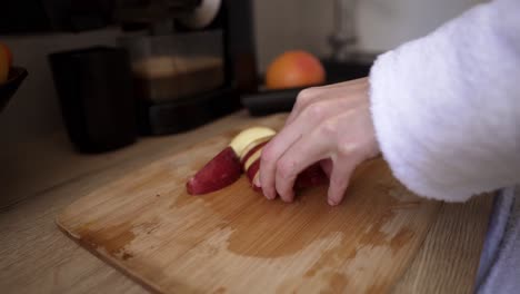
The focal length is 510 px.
the orange fruit at (295, 71) distance from viewpoint: 72.3 cm.
the sliced apple at (300, 180) z-depth: 46.4 cm.
depth separation the point at (477, 90) to the point at (315, 174): 13.9 cm.
est. distance the orange fruit at (295, 71) to the sliced apple at (300, 180): 29.4 cm.
spatial distance the point at (11, 226) to the point at (315, 174): 26.8 cm.
measured depth of the point at (11, 226): 43.7 cm.
3D dist the point at (477, 90) to the point at (211, 198): 24.1 cm.
